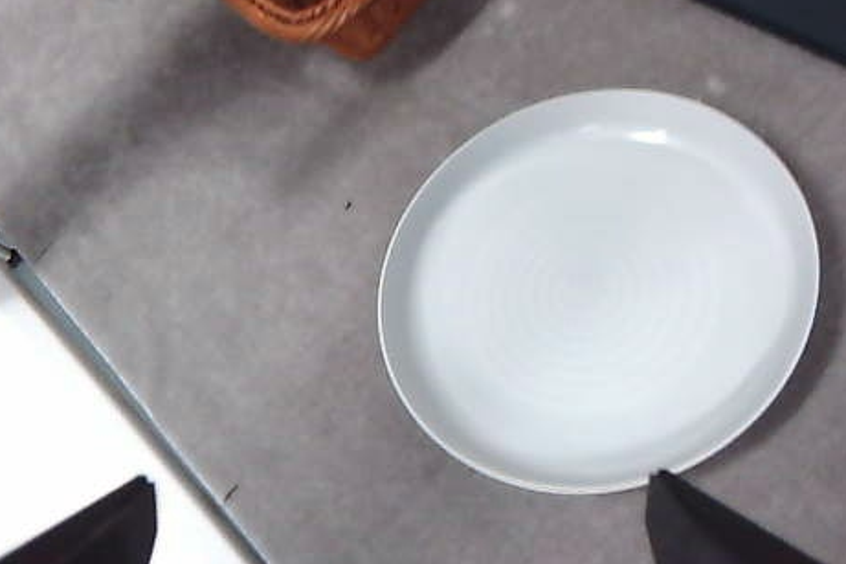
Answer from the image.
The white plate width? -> Probably around 7.2 in.
